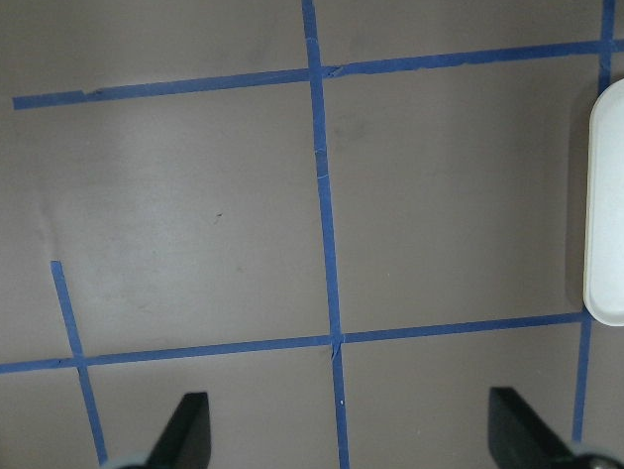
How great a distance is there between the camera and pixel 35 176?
1.287 ft

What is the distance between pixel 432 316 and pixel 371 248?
0.293ft

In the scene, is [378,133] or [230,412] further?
[230,412]

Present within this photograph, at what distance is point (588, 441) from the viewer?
47.1 cm

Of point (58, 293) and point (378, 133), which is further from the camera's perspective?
point (58, 293)

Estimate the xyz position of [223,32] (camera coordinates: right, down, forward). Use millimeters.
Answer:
(-70, -160, 364)

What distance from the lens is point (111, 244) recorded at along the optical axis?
0.410 meters

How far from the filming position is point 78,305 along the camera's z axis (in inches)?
16.74

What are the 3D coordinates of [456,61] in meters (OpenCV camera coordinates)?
(0.116, -0.139, 0.371)

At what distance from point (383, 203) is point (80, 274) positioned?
28.0 centimetres

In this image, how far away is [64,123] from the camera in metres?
0.381

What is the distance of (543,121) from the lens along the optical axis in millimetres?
385

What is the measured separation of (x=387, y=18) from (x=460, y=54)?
6.5 cm

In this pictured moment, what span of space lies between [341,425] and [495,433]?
34.9cm

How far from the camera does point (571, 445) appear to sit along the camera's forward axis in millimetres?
473

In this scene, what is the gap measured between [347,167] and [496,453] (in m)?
0.284

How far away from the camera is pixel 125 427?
46.1 centimetres

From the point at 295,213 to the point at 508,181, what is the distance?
18.6 cm

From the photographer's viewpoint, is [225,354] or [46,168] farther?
[225,354]

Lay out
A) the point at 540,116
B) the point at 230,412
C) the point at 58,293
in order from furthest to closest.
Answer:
the point at 230,412 > the point at 58,293 > the point at 540,116

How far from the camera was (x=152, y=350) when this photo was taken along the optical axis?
438 mm

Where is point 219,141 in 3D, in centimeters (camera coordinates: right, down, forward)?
(-7.8, -7.8, 38.6)

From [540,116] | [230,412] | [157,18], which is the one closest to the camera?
[157,18]
